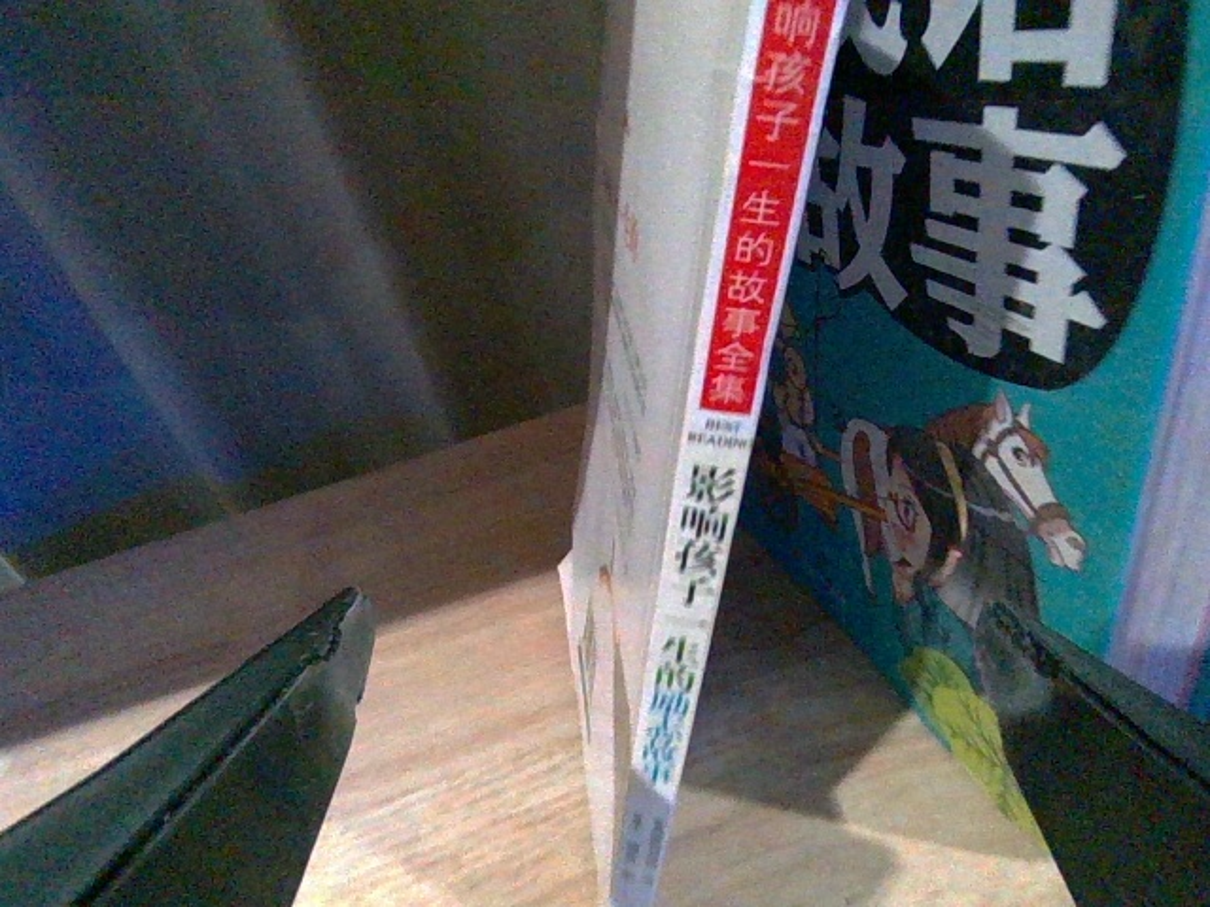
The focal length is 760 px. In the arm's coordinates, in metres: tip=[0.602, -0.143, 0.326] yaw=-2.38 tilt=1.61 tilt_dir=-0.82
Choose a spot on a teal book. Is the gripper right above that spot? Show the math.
Teal book: at (985, 433)
Going straight down, the gripper lands at: (670, 623)
Gap right in the picture ~ 0.061 m
Gap up in the picture ~ 0.043 m
Picture right, in the arm's axes = (cos(yaw), sin(yaw)) = (cos(-2.38), sin(-2.38)) = (-0.724, -0.690)
Picture up, in the arm's axes = (-sin(yaw), cos(yaw)) = (0.690, -0.724)
Move = gap right * picture right + gap up * picture up = 0.061 * (-0.724, -0.690) + 0.043 * (0.690, -0.724) = (-0.014, -0.073) m
Target = tip + move = (0.602, -0.143) + (-0.014, -0.073) = (0.588, -0.216) m
Length of the move = sqrt((-0.014)**2 + (-0.073)**2) = 0.074 m
Lined up (within 0.02 m)? 0.074 >= 0.02, so no
